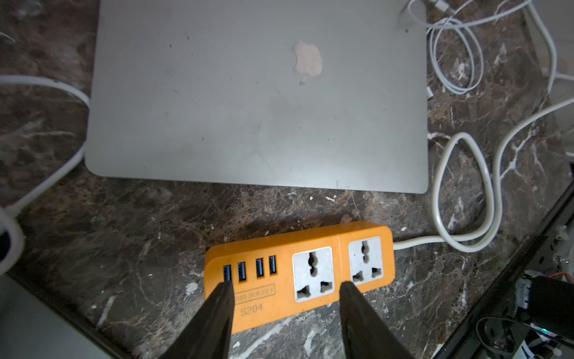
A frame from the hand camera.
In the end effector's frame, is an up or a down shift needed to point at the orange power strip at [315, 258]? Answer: down
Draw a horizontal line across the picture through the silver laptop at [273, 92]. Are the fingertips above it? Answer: nope
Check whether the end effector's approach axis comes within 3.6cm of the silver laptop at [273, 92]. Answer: nope
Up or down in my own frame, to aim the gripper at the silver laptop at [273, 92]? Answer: up
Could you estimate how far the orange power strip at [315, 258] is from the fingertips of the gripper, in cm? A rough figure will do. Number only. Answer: 7
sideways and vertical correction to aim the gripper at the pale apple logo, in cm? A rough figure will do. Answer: 2 right, 9 up
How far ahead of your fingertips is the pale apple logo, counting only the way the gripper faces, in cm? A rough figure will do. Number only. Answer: 14
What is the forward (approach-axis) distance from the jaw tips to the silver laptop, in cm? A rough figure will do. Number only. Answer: 12
